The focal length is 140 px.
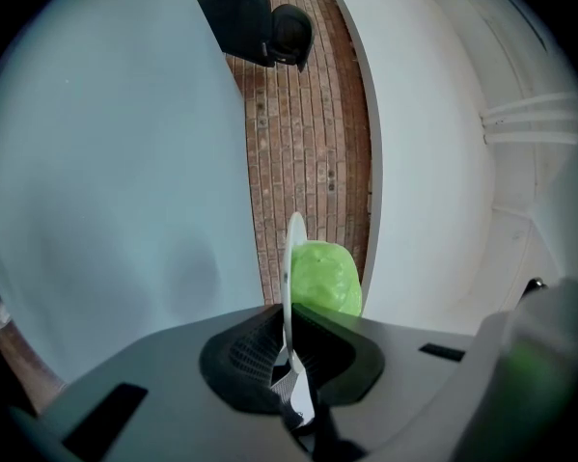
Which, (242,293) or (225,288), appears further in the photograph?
(242,293)

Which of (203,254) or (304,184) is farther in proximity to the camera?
(304,184)

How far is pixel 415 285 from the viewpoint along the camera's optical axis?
0.795 m

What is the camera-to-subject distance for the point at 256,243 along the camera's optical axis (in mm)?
794

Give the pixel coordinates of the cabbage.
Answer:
(328, 281)

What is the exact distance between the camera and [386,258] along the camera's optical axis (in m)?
0.717

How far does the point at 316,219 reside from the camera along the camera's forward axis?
77.9 centimetres

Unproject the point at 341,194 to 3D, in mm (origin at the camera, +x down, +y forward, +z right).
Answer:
(-199, 749, 280)

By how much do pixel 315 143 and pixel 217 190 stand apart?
0.561 meters

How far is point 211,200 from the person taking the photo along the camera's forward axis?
33.0 cm

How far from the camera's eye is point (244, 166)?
0.627 metres

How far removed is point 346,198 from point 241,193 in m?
0.542

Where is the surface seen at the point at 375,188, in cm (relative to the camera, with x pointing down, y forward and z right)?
(-21.9, 66.8, 44.4)

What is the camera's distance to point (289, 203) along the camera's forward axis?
74.7 centimetres

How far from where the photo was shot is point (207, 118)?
11.14 inches

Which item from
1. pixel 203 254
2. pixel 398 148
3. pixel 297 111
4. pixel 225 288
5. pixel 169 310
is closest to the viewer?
pixel 169 310

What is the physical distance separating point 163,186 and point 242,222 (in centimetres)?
41.5

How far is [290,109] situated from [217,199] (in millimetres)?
624
